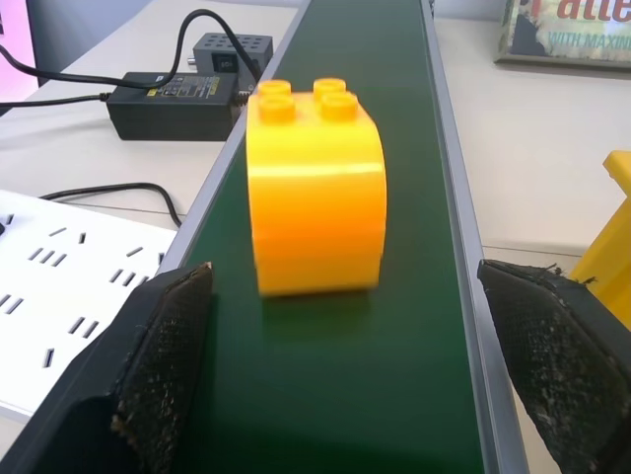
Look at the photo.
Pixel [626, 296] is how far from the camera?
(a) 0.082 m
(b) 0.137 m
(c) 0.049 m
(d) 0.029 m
(b)

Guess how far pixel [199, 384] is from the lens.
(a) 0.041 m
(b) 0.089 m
(b)

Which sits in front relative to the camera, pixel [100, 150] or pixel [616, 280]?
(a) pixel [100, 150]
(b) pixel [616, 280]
(b)

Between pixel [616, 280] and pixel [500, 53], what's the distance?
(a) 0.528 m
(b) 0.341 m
(b)

